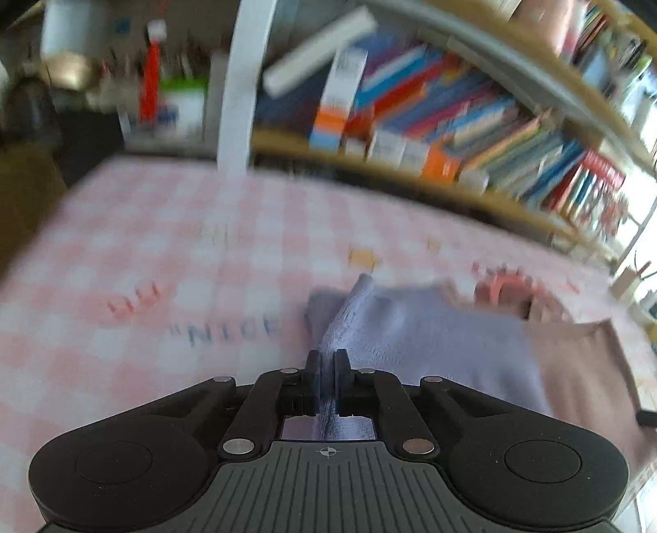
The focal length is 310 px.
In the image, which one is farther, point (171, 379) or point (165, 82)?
point (165, 82)

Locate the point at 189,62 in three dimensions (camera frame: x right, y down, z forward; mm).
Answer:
(-241, -379, 386)

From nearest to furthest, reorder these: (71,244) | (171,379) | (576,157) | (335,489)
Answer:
1. (335,489)
2. (171,379)
3. (71,244)
4. (576,157)

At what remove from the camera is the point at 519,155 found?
46.1cm

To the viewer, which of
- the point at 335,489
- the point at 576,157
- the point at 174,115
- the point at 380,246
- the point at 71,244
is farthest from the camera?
the point at 576,157

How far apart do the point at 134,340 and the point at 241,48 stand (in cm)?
32.9

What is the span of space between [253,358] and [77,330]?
0.418 ft

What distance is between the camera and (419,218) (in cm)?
39.9

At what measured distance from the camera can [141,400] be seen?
0.141m

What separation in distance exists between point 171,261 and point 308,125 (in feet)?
1.020

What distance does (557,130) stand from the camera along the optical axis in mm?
426

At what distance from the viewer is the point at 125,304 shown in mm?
184

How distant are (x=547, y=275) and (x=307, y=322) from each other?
0.409 m

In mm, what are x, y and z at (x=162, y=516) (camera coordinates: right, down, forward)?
(-29, 40, 35)

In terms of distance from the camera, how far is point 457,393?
8.3 cm

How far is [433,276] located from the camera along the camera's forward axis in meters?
0.304

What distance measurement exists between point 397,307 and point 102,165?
41.8 centimetres

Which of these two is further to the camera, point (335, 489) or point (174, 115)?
point (174, 115)

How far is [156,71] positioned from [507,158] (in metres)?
0.589

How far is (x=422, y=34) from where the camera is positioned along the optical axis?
0.323m

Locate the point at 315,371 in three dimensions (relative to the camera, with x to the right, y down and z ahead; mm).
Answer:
(-5, 32, 107)

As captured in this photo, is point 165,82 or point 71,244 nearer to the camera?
point 71,244

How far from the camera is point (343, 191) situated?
39.8 cm
